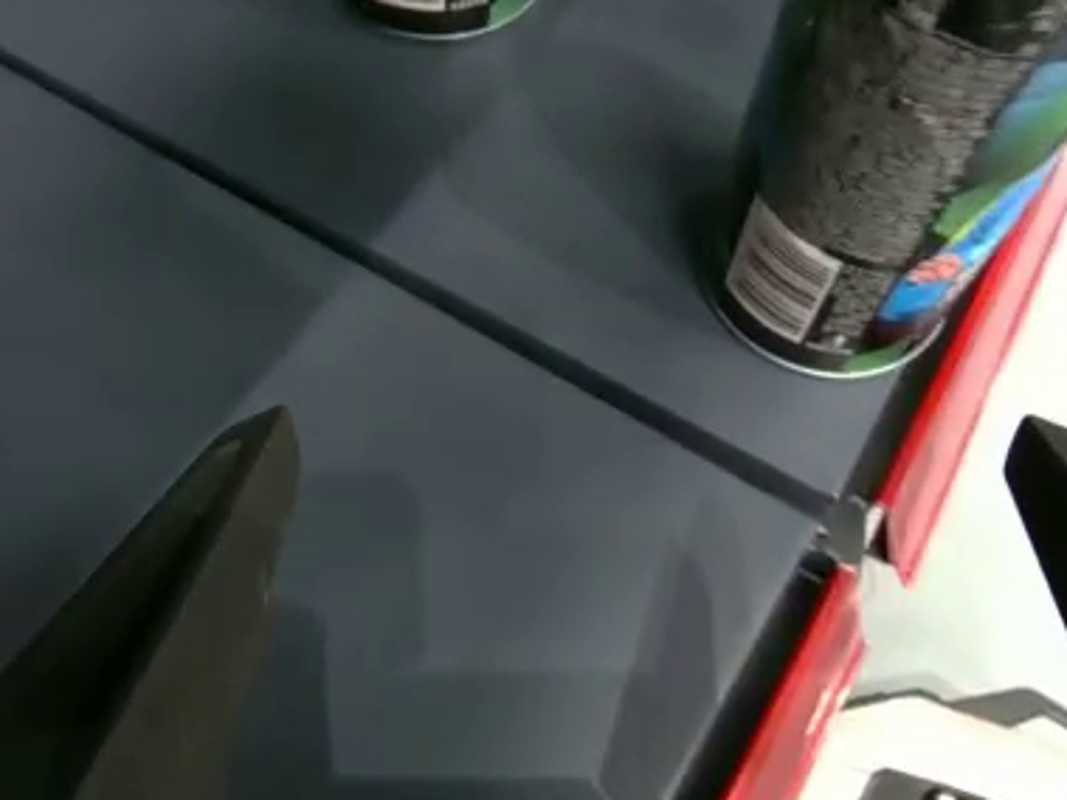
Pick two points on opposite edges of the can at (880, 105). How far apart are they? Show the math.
Physical span ≈ 5.9 cm
Edge pixels: (773, 41), (1031, 196)
Span in pixels = √((1031 - 773)² + (196 - 41)²) = 301 px
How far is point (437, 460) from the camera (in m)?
0.225
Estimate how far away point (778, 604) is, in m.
0.216
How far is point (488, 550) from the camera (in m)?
0.216
